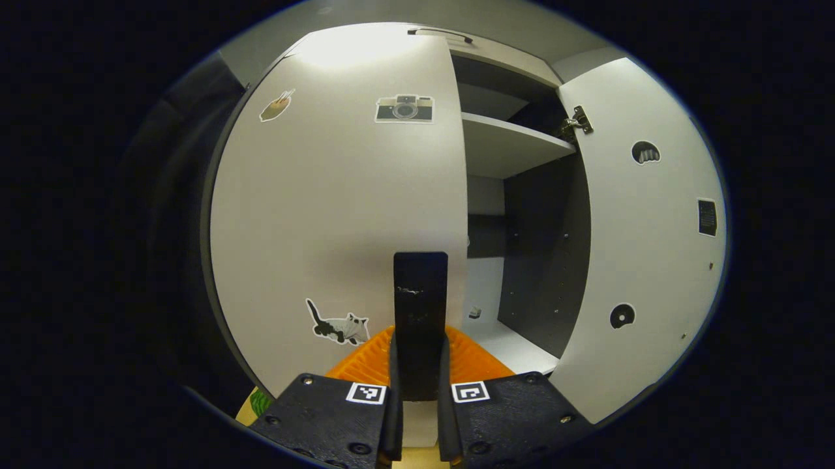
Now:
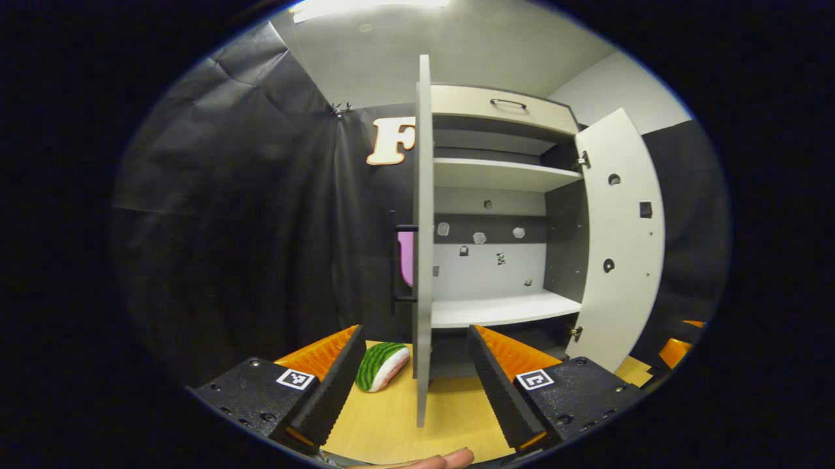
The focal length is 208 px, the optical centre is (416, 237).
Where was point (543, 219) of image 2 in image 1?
[500, 219]
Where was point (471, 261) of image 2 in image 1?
hidden
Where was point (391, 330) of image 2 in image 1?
hidden
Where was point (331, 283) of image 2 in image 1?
hidden
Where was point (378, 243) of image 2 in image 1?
hidden
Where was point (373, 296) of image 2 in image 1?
hidden
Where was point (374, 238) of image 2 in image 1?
hidden
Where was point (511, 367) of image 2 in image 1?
on the gripper
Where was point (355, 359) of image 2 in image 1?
on the gripper
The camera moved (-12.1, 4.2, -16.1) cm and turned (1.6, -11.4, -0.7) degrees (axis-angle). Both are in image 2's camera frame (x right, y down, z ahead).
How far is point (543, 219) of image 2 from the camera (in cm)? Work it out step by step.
In image 1: (500, 219)
Lens distortion: too large to triangulate
Estimated depth ~ 69.8 cm
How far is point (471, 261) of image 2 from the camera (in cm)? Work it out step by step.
In image 1: hidden, so can't triangulate
Estimated depth ~ 70.5 cm
